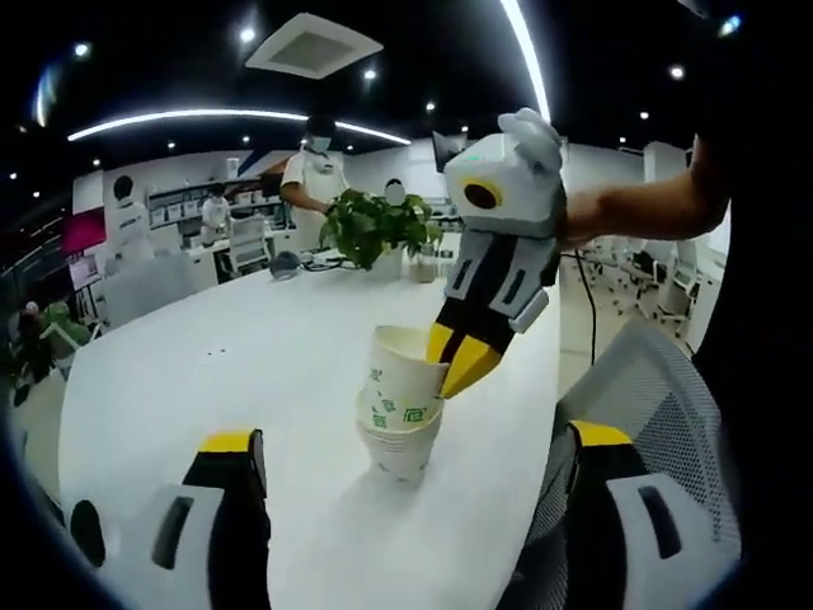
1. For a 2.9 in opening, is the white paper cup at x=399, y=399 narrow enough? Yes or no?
yes
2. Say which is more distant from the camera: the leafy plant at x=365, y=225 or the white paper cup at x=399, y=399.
leafy plant
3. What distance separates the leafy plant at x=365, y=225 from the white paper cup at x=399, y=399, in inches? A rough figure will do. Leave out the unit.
26
